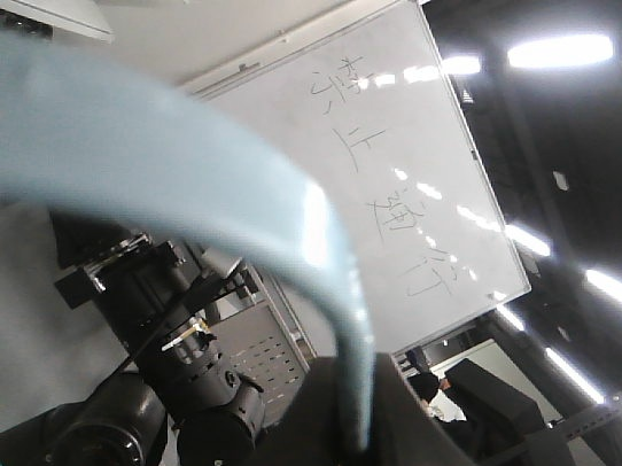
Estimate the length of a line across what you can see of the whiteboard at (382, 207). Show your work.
Real span ~ 114.5 cm
Endpoints: (309, 47), (440, 333)
Apparent span = sqrt((440 - 309)**2 + (333 - 47)**2) = 315 px
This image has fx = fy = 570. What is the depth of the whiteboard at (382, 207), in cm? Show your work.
Distance = focal length * real span / apparent span = 570 * 114.5 / 315 = 207.2 cm
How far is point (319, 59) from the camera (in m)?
1.939
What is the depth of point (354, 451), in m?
0.102
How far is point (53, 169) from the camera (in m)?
0.061
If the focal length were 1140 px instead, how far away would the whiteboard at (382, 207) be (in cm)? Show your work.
Distance = focal length * real span / apparent span = 1140 * 114.5 / 315 = 414.4 cm
